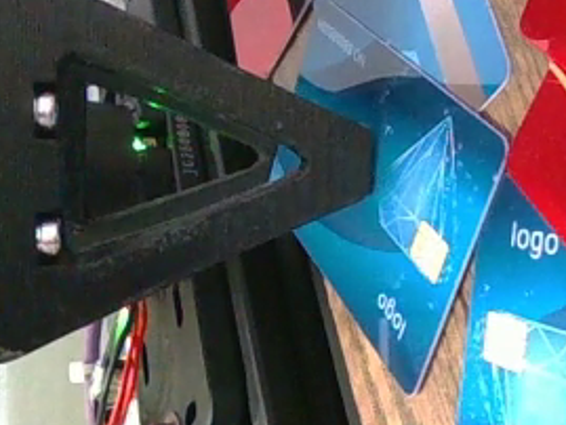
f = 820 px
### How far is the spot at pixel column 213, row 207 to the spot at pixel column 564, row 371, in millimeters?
72 mm

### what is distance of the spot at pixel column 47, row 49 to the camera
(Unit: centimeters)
13.8 cm

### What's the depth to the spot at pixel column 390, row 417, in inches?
6.3 in

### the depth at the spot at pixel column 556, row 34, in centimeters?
12.1 cm

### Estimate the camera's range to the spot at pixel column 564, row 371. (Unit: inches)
4.5 in

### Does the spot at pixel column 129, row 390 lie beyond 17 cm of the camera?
Yes

